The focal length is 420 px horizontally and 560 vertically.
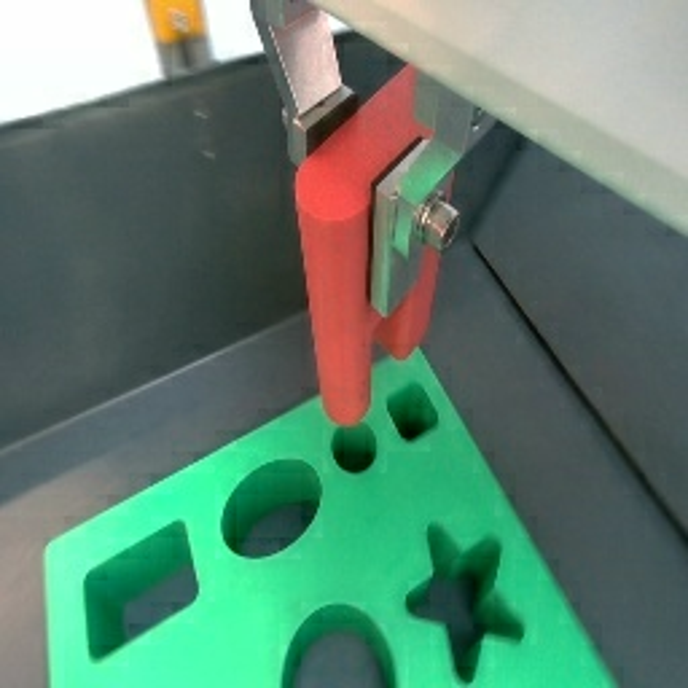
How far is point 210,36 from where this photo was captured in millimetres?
300

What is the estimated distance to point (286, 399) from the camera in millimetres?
315

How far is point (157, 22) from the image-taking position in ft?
0.892

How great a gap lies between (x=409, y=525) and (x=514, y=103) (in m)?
0.182

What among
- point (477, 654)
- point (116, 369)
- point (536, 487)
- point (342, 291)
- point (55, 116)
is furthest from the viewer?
point (116, 369)

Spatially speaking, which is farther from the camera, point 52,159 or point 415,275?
point 52,159

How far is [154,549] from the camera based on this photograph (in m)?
0.228

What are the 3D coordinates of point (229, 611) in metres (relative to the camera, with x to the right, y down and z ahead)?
(-0.051, 0.097, 0.201)

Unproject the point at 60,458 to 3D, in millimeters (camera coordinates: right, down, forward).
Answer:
(-194, 60, 292)

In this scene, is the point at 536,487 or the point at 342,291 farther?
the point at 536,487

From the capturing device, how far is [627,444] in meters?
0.287

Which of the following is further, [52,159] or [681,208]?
[52,159]

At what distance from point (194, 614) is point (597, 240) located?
32.4cm

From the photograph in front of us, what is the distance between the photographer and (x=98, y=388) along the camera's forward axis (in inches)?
12.03

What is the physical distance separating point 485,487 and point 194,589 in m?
0.175

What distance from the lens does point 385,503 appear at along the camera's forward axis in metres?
0.226

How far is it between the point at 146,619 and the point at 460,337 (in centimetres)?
26.5

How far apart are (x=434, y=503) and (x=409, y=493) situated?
1.3cm

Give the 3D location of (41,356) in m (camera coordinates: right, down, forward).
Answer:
(-0.197, 0.006, 0.278)

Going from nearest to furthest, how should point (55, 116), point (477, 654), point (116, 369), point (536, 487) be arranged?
point (477, 654) → point (55, 116) → point (536, 487) → point (116, 369)

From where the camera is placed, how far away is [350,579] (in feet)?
0.684

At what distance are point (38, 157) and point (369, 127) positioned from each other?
0.700 feet

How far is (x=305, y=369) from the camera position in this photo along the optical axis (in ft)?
1.073
